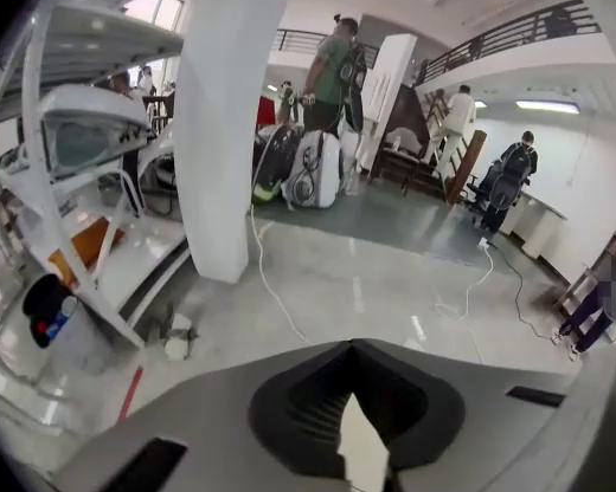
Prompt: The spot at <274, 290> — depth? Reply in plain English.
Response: It's roughly 83.7 cm from the lens.

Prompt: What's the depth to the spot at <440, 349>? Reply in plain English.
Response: That's 62.9 cm.

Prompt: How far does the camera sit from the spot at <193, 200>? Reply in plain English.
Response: It's roughly 61.2 cm from the lens.

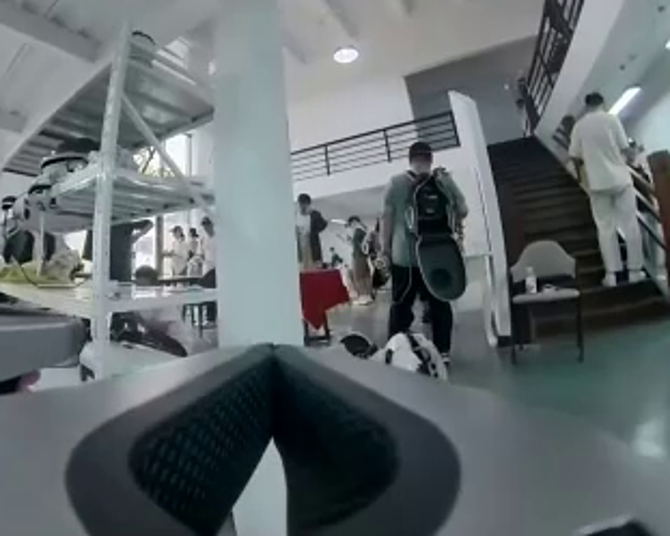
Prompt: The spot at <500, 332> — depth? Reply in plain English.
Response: It's roughly 242.4 cm from the lens.

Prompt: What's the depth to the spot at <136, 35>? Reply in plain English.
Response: That's 78.7 cm.

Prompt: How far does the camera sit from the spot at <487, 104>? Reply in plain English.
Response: It's roughly 541.2 cm from the lens.

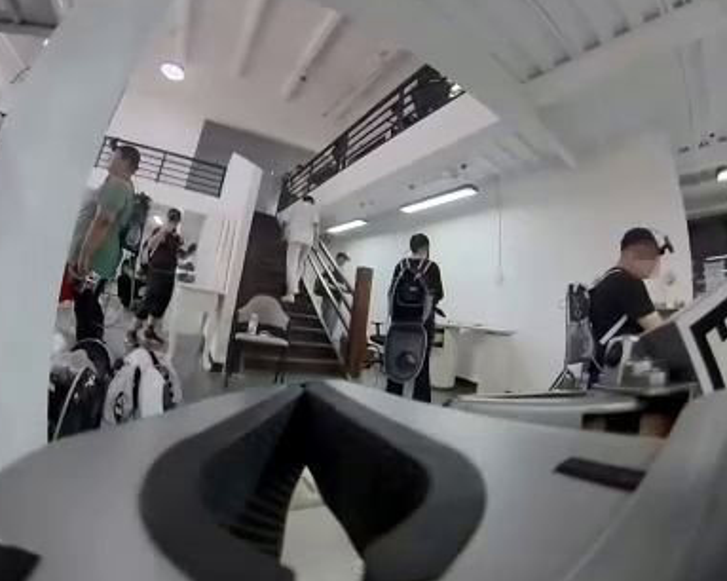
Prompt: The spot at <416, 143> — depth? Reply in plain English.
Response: It's roughly 271.8 cm from the lens.

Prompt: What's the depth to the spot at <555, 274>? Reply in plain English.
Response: That's 270.1 cm.

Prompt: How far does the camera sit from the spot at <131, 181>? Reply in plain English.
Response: It's roughly 140.4 cm from the lens.

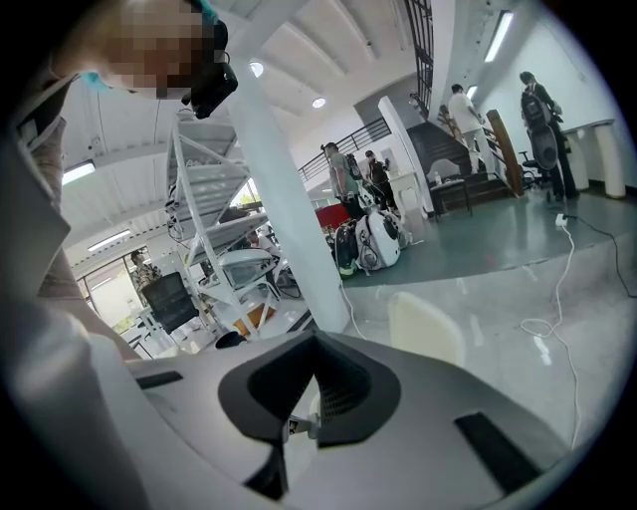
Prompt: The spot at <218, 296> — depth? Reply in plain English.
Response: It's roughly 100.5 cm from the lens.

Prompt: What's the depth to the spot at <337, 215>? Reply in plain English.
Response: That's 263.6 cm.

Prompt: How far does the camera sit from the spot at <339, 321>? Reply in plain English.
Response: It's roughly 100.5 cm from the lens.

